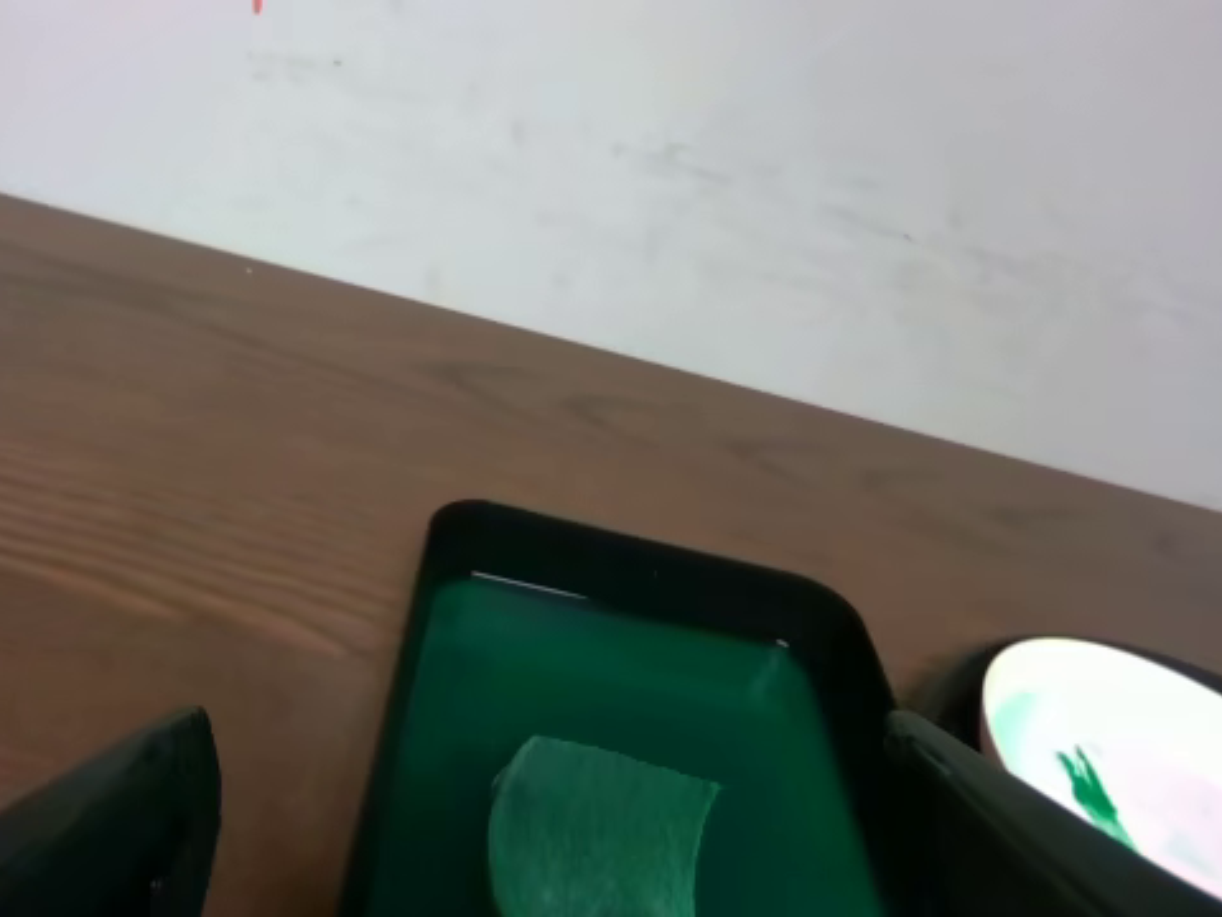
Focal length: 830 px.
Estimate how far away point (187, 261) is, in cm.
56.1
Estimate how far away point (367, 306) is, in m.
0.57
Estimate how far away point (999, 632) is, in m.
0.45
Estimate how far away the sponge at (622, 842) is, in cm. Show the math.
Real size ≈ 6.3 cm
Opposite edges: (489, 820), (698, 855)
Size in the image = √((698 − 489)² + (855 − 820)²) = 212 px
Depth = focal length × real size ÷ size in the image = 830 × 6.3 ÷ 212 = 24.7 cm
